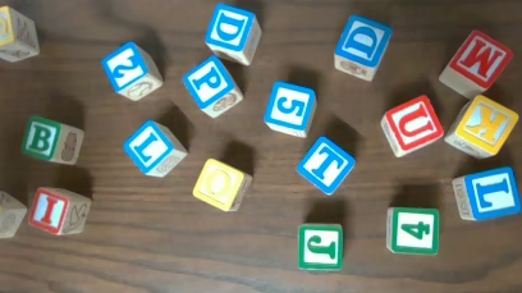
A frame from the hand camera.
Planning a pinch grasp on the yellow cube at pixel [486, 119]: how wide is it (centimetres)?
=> Probably around 3.3 centimetres.
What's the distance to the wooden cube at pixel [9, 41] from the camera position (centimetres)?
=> Approximately 32.6 centimetres.
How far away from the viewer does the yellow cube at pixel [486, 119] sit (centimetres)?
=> I'd say 27.0 centimetres.
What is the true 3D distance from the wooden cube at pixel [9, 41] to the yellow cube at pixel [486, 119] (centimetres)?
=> Straight line: 36.0 centimetres.
